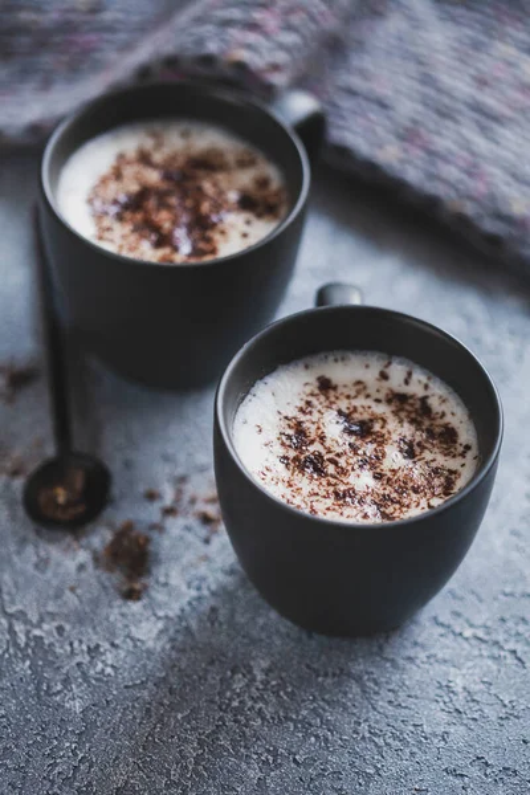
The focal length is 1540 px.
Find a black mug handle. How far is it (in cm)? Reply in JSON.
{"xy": [302, 119], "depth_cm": 56.8}
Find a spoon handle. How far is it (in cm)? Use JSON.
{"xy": [52, 349], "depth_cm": 55.0}
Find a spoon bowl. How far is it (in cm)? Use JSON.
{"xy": [66, 490], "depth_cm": 52.7}
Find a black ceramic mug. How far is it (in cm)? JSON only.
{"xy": [349, 550], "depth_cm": 43.2}
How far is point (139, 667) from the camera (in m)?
0.491
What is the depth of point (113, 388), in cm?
56.7
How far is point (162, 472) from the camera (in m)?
0.541
